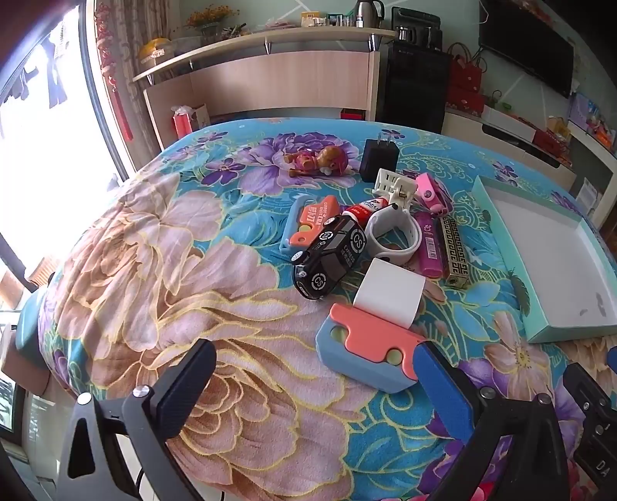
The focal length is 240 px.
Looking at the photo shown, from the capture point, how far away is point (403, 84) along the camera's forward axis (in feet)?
2.910

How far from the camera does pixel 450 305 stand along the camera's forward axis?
0.549 ft

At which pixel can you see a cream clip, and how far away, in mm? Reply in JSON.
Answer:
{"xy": [393, 185], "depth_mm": 218}

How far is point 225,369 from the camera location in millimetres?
144

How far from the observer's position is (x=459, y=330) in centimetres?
15.3

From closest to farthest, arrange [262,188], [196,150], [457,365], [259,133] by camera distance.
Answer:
[457,365]
[262,188]
[196,150]
[259,133]

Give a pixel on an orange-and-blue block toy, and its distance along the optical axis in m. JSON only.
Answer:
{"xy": [366, 353], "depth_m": 0.132}

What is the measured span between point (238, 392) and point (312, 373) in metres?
0.050

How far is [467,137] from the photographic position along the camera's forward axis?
39.99 inches

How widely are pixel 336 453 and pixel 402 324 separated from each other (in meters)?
0.092

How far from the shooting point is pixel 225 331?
161 millimetres

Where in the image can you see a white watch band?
[393, 231]

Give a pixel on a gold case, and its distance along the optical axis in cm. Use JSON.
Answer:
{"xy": [455, 250], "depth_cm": 18.6}

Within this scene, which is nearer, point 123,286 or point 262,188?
point 123,286

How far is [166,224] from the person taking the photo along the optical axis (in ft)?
0.776

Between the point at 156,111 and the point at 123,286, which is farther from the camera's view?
the point at 156,111

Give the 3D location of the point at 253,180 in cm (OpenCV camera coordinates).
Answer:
(-7.7, -12.0, 28.6)

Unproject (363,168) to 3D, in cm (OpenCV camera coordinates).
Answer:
(6.3, -13.1, 27.5)

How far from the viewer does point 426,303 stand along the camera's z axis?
17.2cm

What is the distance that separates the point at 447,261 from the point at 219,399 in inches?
8.13

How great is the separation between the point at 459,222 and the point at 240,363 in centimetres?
26.5

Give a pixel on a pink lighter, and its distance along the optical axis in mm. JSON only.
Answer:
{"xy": [431, 247], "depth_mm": 195}

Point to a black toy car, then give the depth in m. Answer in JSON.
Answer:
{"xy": [328, 258], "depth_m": 0.161}
